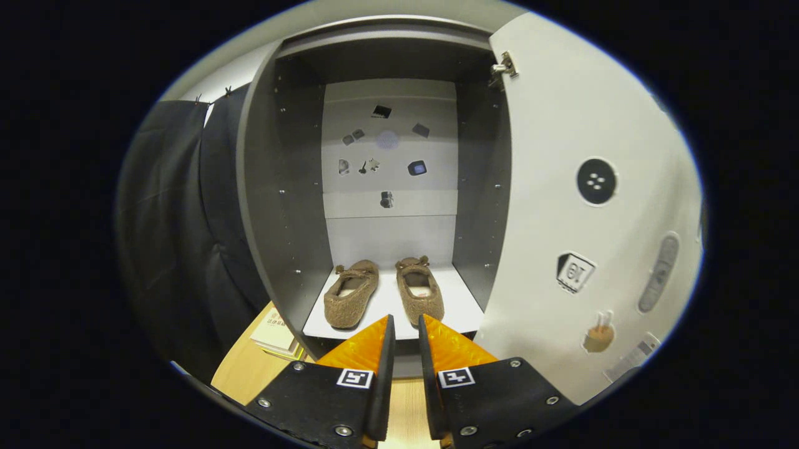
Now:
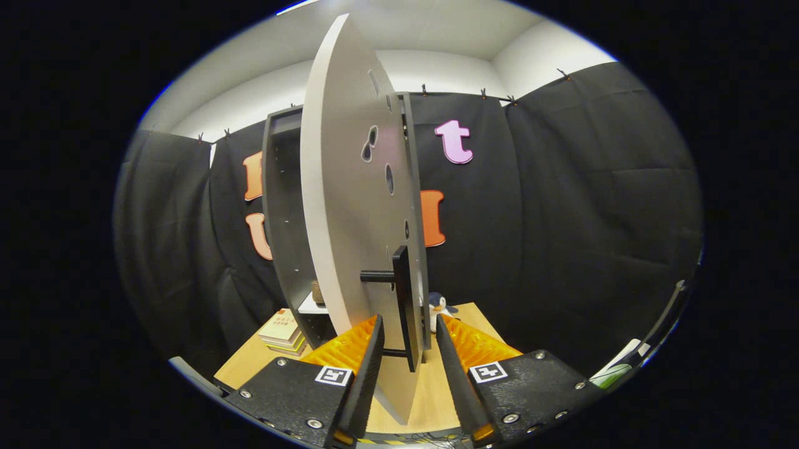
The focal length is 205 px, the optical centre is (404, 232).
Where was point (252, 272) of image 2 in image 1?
[244, 248]
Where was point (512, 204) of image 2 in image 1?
hidden
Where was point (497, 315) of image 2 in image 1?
hidden
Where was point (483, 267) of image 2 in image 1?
hidden
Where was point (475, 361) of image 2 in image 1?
on the gripper
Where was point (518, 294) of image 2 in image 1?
hidden
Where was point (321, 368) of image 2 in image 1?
on the gripper
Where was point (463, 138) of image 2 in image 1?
hidden
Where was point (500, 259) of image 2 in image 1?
hidden
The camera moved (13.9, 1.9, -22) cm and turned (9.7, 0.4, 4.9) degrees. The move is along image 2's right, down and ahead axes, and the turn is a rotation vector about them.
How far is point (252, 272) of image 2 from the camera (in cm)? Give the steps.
Same point in image 1: (244, 248)
Lens distortion: too large to triangulate
Estimated depth ≈ 95.8 cm
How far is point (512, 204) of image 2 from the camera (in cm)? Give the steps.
Same point in image 1: hidden, so can't triangulate
Estimated depth ≈ 93.1 cm
